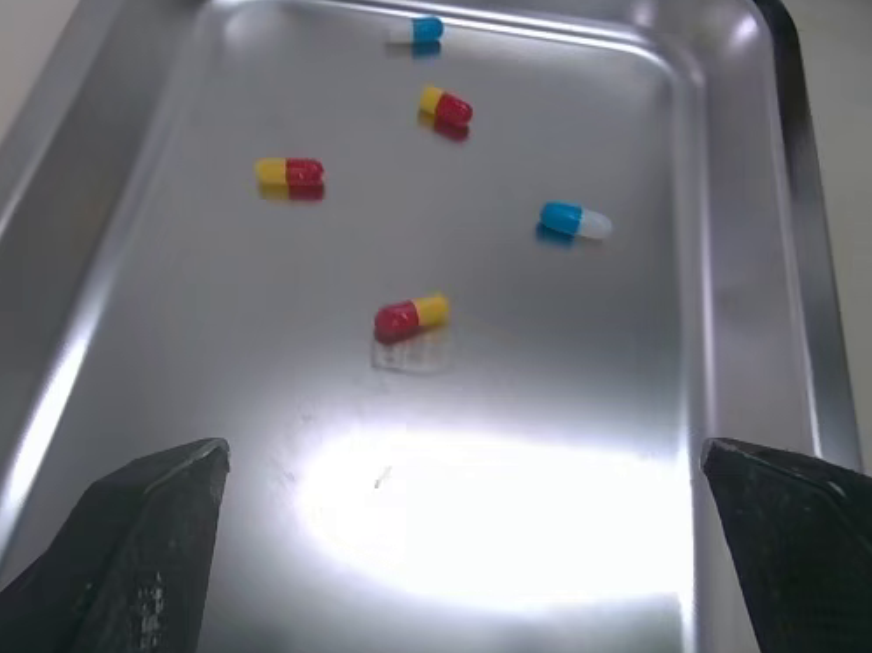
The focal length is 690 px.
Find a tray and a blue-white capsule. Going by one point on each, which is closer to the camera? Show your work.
Tray: pixel (478, 613), depth ≈ 15.3 cm
Blue-white capsule: pixel (408, 32), depth ≈ 23.7 cm
Compare the depths: 15.3 < 23.7
Closer: tray
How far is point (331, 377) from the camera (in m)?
0.179
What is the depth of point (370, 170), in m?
0.210
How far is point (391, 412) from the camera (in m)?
0.175
